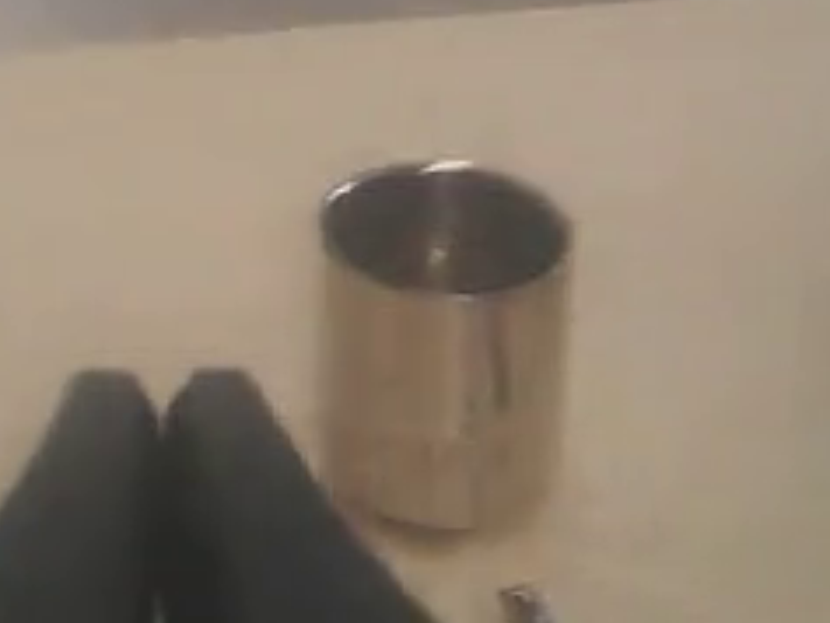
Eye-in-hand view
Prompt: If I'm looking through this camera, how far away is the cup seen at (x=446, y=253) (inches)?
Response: about 18.7in

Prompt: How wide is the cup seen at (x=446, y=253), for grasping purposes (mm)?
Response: about 61mm

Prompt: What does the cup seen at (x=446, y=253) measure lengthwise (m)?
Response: about 0.098m

